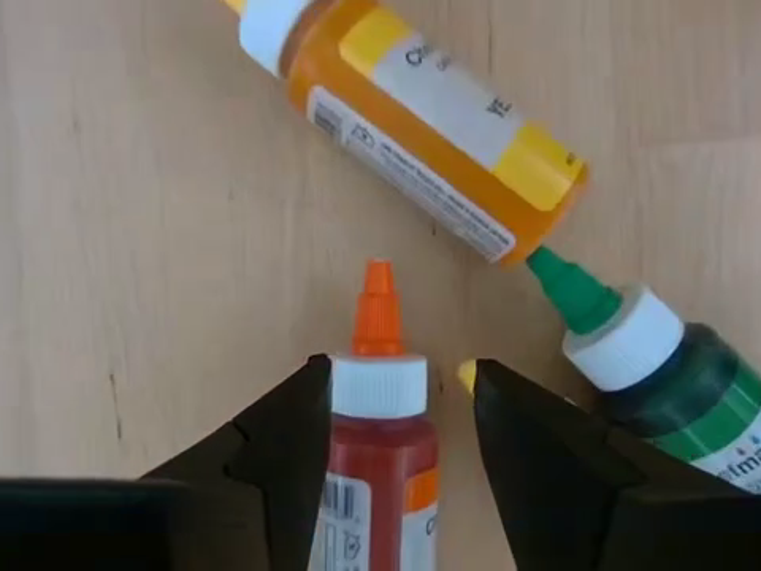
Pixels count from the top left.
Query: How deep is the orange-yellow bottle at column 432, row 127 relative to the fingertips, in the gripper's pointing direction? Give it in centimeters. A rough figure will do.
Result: 3 cm.
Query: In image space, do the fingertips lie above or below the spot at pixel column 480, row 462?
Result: Above.
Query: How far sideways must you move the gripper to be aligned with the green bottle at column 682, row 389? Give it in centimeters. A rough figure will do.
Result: 7 cm to the right.
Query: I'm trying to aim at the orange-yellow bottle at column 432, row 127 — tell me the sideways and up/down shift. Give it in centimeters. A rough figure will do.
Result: 1 cm to the right and 5 cm up.
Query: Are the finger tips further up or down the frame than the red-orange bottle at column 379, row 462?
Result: Up.
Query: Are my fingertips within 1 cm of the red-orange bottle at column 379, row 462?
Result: No.
